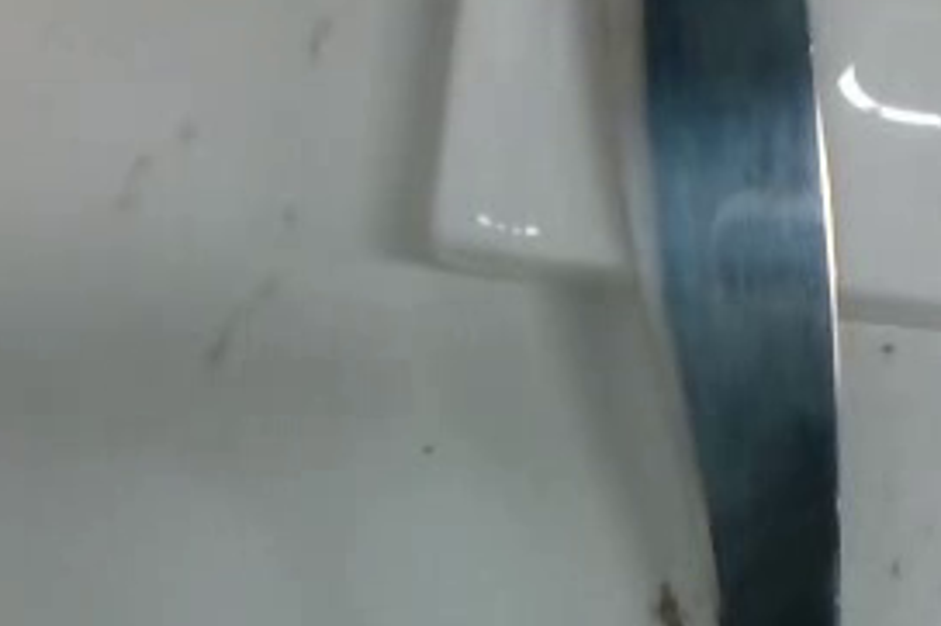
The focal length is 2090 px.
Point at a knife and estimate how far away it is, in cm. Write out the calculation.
Position in the image: (745, 268)
Endpoints: (692, 455), (840, 443)
Apparent span = √((840 − 692)² + (455 − 443)²) = 148 px
True span ≈ 1.5 cm
Distance = focal length × true span ÷ apparent span = 2090 × 1.5 ÷ 148 = 21.2 cm
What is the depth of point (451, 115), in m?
0.21
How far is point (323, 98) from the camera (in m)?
0.23
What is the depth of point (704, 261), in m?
0.21
